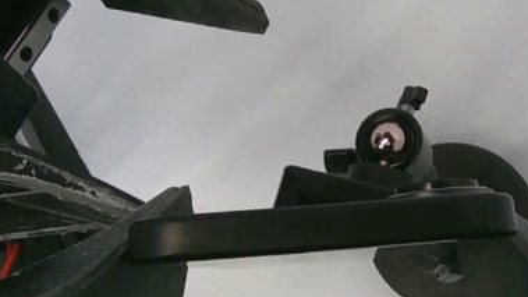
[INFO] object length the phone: 75 mm.
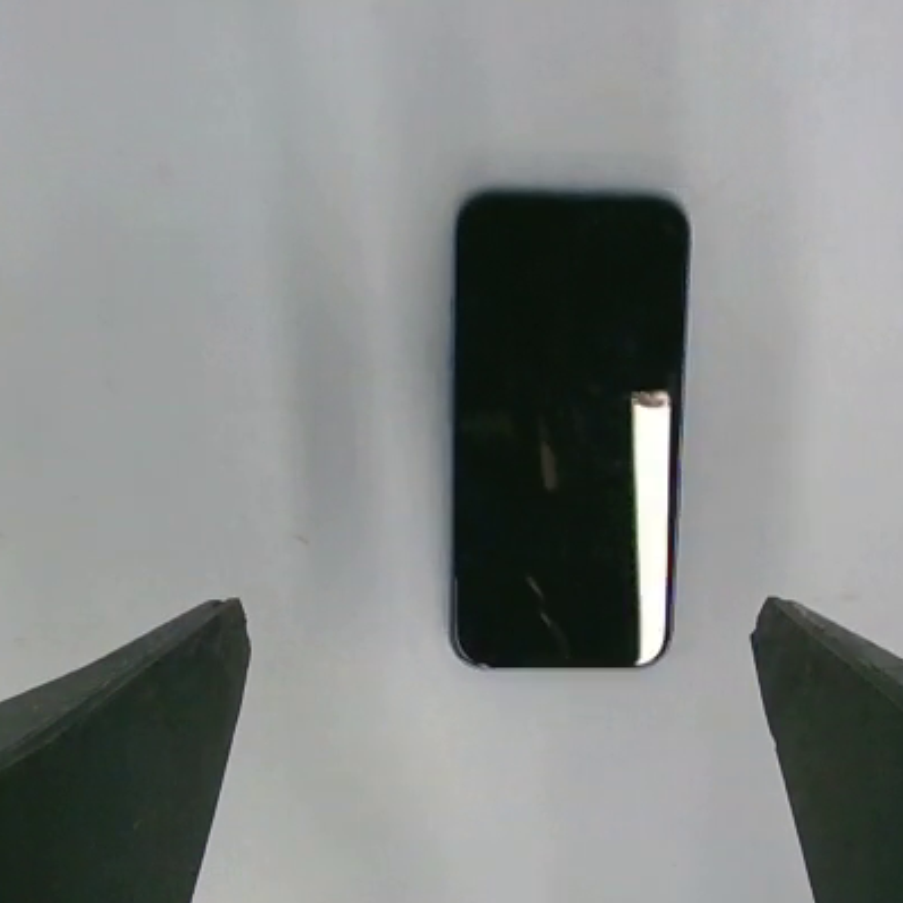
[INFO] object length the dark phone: 143 mm.
